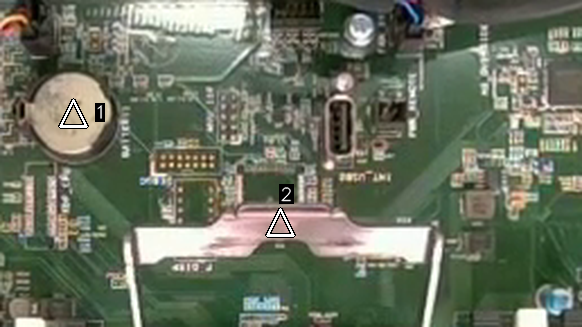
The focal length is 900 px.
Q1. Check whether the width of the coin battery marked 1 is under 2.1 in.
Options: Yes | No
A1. Yes

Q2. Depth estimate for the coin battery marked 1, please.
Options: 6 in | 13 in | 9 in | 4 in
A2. 9 in

